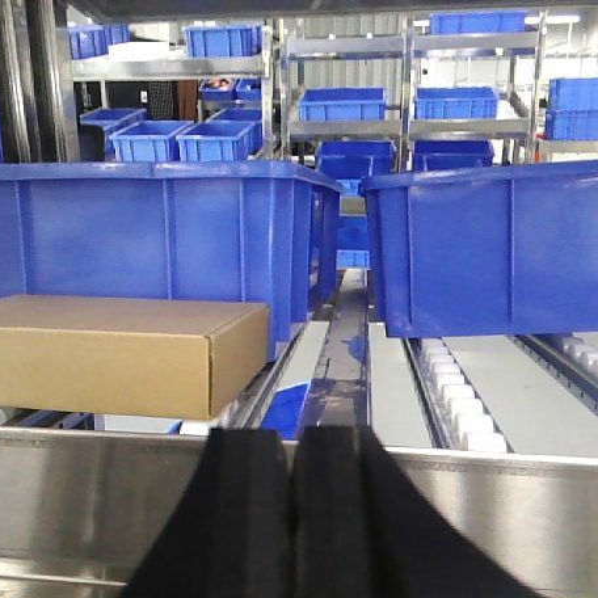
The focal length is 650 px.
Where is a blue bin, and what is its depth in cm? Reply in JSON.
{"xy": [569, 245], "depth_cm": 62.8}
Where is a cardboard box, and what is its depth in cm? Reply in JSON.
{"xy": [101, 354], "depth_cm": 40.5}
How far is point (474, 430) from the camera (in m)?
0.402
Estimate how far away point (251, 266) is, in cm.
53.8
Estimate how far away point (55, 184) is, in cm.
55.5
